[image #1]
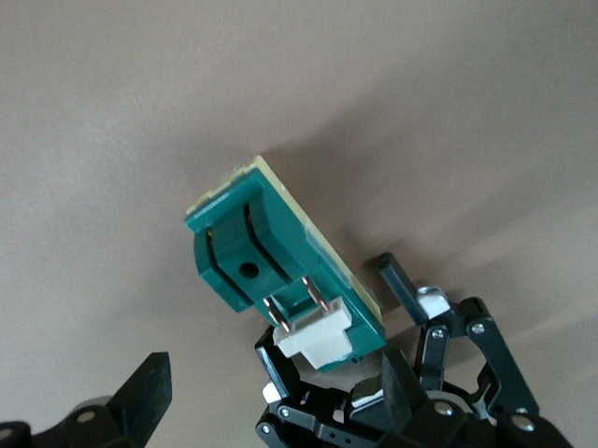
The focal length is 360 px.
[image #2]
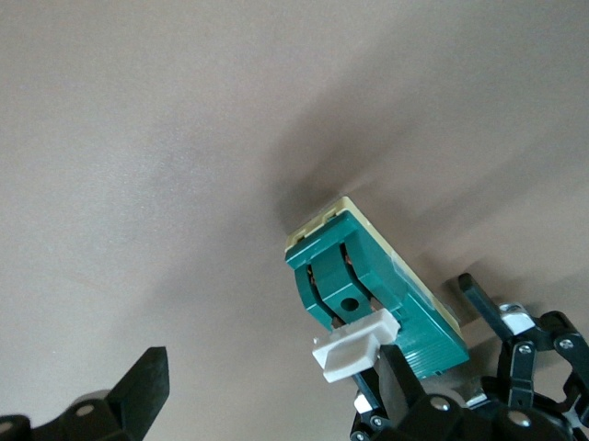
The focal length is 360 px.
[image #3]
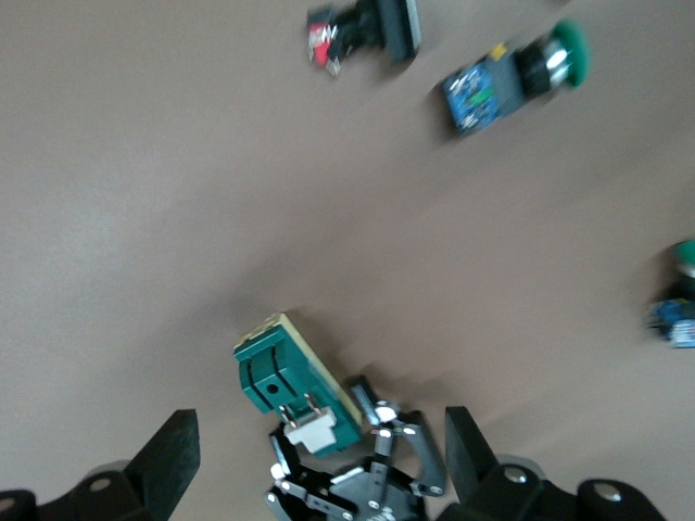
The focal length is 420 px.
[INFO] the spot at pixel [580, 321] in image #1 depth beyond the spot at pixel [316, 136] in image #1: 1.9 in
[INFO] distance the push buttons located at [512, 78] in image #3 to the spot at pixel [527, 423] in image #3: 11.4 in
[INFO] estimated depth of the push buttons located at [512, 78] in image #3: 9.4 in
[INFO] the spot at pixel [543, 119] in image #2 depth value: 6.6 in
